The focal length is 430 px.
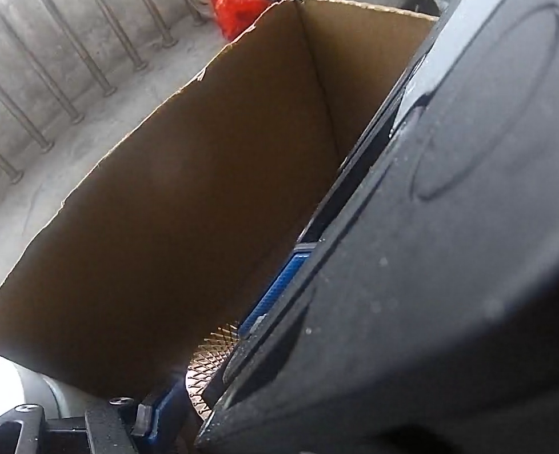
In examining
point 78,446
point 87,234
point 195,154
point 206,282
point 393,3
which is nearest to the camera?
point 78,446

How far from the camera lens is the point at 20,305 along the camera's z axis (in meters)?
0.145

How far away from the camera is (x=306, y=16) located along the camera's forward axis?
0.636 feet

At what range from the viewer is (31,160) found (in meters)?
1.325

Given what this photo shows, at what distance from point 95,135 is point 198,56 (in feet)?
1.461

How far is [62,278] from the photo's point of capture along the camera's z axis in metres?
0.157

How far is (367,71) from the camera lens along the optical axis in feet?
0.654

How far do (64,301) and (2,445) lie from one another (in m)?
0.095

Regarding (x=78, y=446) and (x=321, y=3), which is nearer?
(x=78, y=446)

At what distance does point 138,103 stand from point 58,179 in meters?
0.359

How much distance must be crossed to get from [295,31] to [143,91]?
1.298 m

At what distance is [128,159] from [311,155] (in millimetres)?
111

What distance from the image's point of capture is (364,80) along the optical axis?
205mm

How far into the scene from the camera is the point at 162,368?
0.217 m

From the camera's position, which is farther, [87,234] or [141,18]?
[141,18]

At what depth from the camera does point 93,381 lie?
185 millimetres

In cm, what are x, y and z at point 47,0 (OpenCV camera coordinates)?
(-72.0, -75.2, 108.4)

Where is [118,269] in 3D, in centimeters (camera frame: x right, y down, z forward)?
(-7.0, 1.7, 17.6)

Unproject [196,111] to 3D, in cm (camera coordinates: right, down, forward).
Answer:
(-3.5, -5.0, 17.9)

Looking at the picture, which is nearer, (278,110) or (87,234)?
(87,234)

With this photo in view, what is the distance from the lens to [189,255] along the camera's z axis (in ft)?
0.668

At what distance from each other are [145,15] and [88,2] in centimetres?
23.0

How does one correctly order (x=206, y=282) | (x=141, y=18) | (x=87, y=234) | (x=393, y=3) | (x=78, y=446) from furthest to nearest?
(x=141, y=18) → (x=393, y=3) → (x=206, y=282) → (x=87, y=234) → (x=78, y=446)
